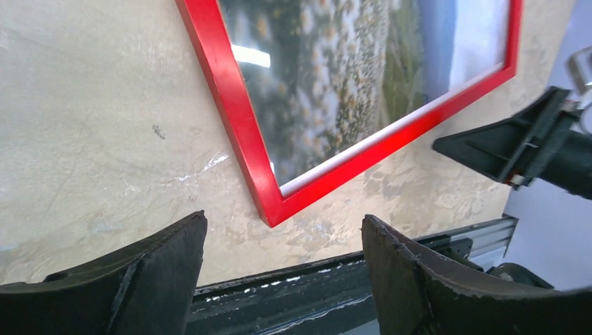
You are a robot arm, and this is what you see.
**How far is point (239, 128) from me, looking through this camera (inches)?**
Around 9.1 in

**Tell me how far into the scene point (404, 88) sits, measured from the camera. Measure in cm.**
Around 33.8 cm

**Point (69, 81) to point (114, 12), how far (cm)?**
Around 5.0 cm

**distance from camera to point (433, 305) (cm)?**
Around 7.2 cm

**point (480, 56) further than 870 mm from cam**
No

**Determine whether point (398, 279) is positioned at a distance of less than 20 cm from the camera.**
Yes

